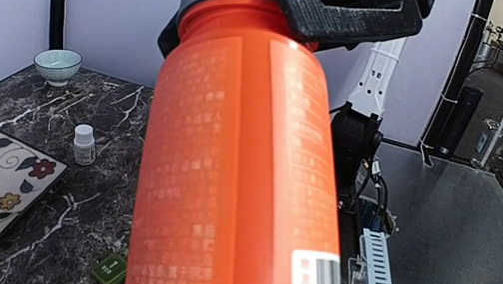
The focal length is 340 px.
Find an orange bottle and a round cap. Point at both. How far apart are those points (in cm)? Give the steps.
Orange bottle: at (235, 255), depth ~ 5.6 cm
Round cap: at (84, 132), depth ~ 49.2 cm
Offset in the image plane ~ 21.5 cm
Depth offset = 49.2 - 5.6 = 43.6 cm
Straight-line distance = sqrt(offset in the image plane**2 + depth offset**2) = sqrt(21.5**2 + 43.6**2) = 48.6 cm
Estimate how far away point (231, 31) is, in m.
0.084
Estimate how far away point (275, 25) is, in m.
0.095
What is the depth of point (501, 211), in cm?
56.6
